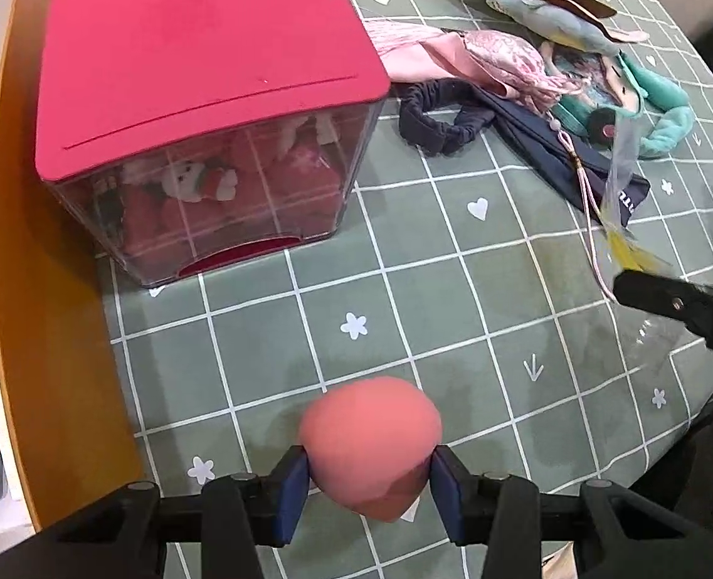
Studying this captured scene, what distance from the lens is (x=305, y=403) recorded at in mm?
225

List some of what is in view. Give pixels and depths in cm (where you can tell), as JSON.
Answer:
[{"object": "pink lid", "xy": [210, 53], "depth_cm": 13.8}, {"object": "orange-sided white box", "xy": [15, 241], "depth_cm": 12.7}, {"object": "bag", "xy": [621, 179]}, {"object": "soft pink egg-shaped sponge", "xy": [370, 439], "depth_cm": 13.7}, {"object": "green checked tablecloth", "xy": [436, 279], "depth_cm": 25.6}]

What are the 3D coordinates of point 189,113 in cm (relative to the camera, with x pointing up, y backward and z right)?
(5.5, -13.1, -5.1)

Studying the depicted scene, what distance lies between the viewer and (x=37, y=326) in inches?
5.14

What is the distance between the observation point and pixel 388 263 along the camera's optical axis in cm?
25.4

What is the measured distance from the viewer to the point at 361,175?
26.7 centimetres

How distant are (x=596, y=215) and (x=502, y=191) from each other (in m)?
0.073

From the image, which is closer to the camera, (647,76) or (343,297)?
(343,297)

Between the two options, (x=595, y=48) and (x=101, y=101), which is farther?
(x=595, y=48)

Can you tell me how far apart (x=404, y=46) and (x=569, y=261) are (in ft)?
0.584

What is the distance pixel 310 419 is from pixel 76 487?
0.084 meters

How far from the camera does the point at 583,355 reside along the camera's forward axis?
0.258 meters

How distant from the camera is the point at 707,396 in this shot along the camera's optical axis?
0.267 meters

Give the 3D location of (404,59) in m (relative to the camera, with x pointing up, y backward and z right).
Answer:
(0.151, -0.279, 0.029)

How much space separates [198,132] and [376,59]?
65mm

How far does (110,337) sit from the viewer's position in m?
0.218

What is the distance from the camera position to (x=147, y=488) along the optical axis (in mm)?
88

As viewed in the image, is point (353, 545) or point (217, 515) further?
point (353, 545)
